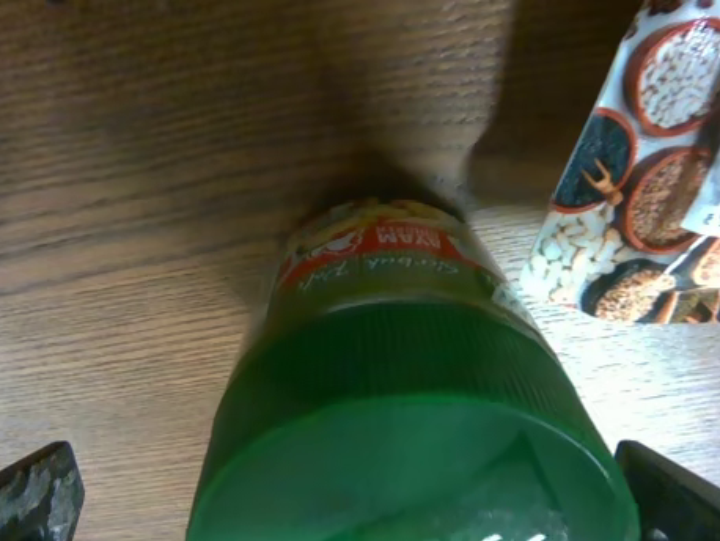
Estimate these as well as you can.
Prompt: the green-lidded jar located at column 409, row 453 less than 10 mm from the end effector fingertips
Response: no

